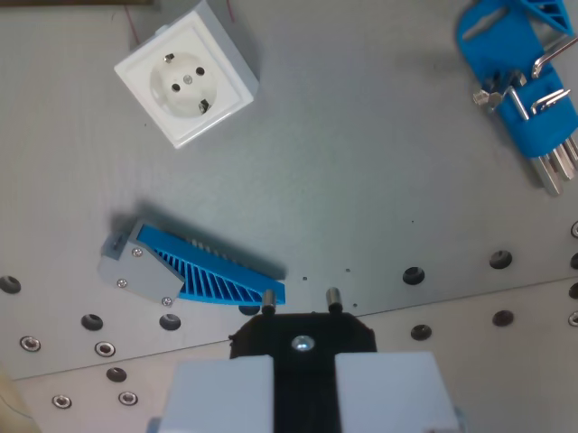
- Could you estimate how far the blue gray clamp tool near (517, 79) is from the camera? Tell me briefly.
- 0.364 m from the camera.
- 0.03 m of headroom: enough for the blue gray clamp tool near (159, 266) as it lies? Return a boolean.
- False
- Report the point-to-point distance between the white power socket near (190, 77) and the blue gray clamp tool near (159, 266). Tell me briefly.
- I'd say 0.138 m.
